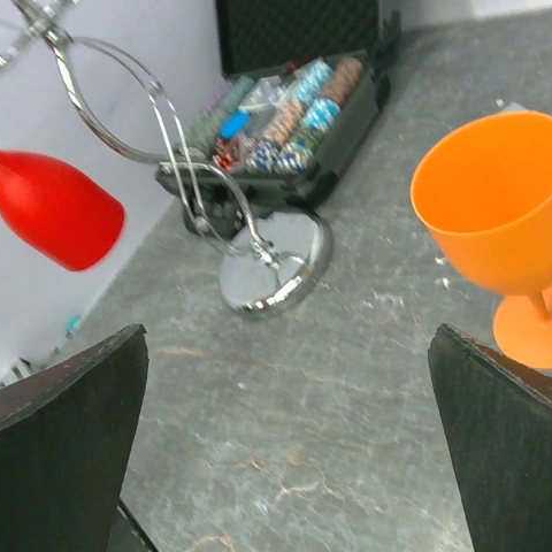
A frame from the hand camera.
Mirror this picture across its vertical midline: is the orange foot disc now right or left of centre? left
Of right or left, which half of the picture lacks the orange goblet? left
